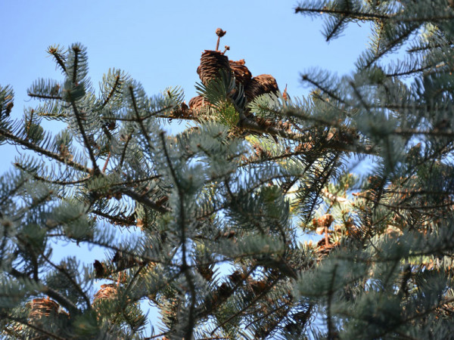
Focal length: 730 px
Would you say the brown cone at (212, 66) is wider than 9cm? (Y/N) N
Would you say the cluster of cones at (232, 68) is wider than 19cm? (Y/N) N
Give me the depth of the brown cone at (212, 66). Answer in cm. 104.5cm
